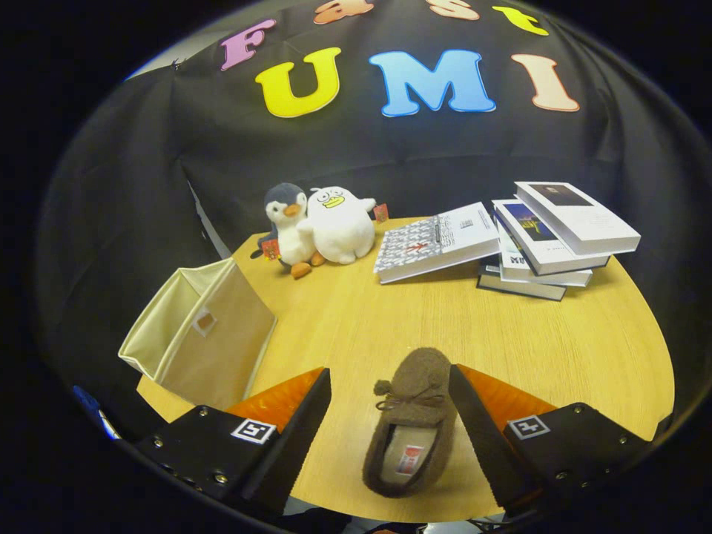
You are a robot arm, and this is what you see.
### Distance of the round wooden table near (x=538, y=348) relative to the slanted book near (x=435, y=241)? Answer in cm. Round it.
Roughly 28 cm in a straight line.

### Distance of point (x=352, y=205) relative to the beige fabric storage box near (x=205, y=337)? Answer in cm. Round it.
Roughly 43 cm in a straight line.

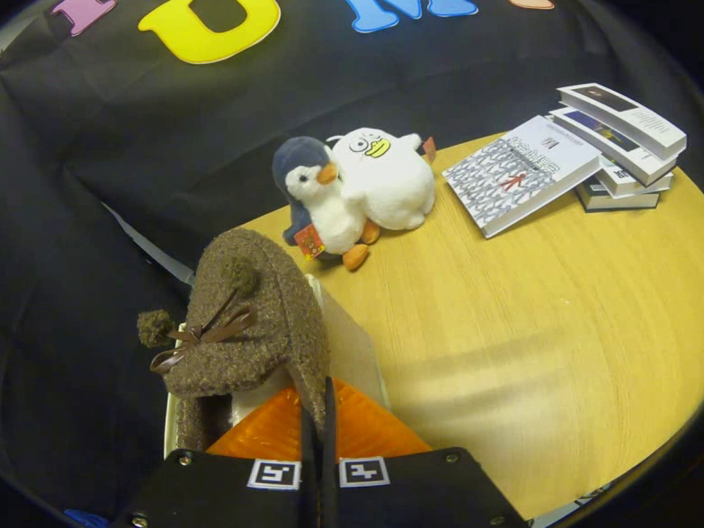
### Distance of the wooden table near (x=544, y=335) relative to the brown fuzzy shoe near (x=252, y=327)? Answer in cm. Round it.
Roughly 33 cm in a straight line.

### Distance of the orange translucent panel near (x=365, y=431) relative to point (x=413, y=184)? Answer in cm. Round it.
Roughly 40 cm in a straight line.

